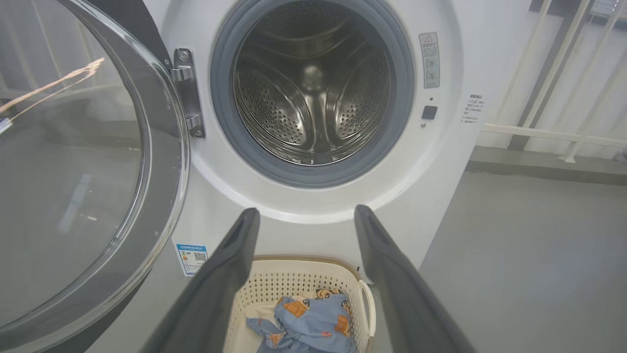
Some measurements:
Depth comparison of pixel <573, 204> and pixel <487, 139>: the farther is pixel <487, 139>.
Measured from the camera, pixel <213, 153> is 43 cm away.
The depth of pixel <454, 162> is 43 cm.
